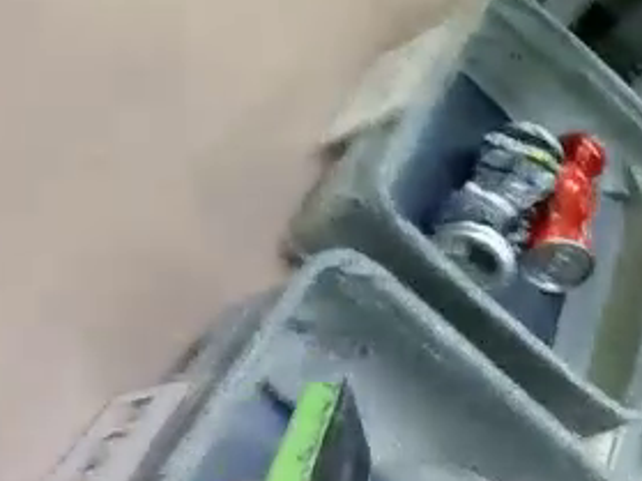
The basket at (410, 116) and point (293, 47): which one is nearer to the camera? Use a full sentence.
=> Checking the basket at (410, 116) against point (293, 47), the one with less depth is the basket at (410, 116).
Tell me whether point (610, 215) is closer to the camera than point (348, 355).
=> No.
Can you measure point (261, 37) to the basket at (410, 116)? Use a full sentence.
=> Going straight from point (261, 37) to the basket at (410, 116) covers 145 mm.
How far is point (261, 37) from me, looking through this camera? Use a full sentence.
=> The estimated depth of point (261, 37) from the camera is 556 mm.
Who's closer to the camera, point (17, 95) or point (410, 210)? Use a full sentence.
=> Comparing how far point (17, 95) and point (410, 210) are from the camera, the nearer is point (17, 95).
